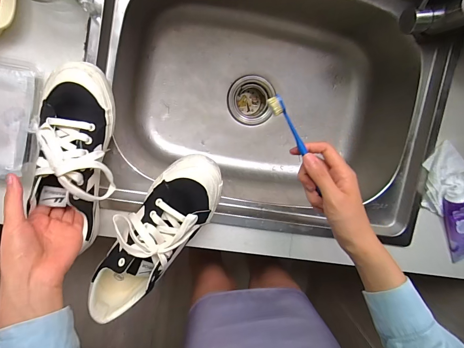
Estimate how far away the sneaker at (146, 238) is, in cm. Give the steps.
Edge pixels: (213, 161), (88, 313)
Physical span across the line of sight ≈ 28.7 cm
Span in the image = √((213 - 88)² + (313 - 161)²) = 197 px
Focal length ≈ 290 px
Depth = focal length · physical span / span in the image = 290 · 28.7 / 197 = 42.2 cm
